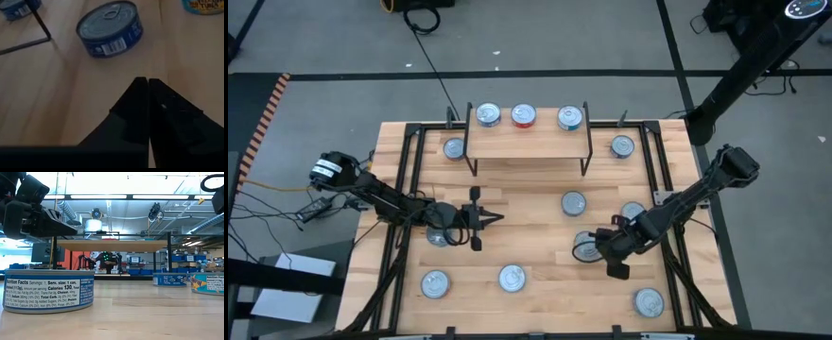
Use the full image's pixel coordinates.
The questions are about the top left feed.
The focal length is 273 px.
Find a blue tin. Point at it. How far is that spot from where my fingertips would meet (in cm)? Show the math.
Where the fingertips would meet: at (152, 92), depth: about 11.0 cm
Blue tin: at (109, 28), depth: about 33.5 cm
Ahead = object depth - fingertip depth = 33.5 - 11.0 = 22.5 cm
Right of the fingertips: about -3.2 cm
Down from the fingertips: about -3.9 cm
Total distance = sqrt(ahead^2 + right^2 + down^2) = sqrt(22.5^2 + (-3.2)^2 + (-3.9)^2) = 23.1 cm
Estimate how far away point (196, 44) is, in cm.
30.8
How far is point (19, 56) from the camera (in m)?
0.422
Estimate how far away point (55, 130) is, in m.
0.276
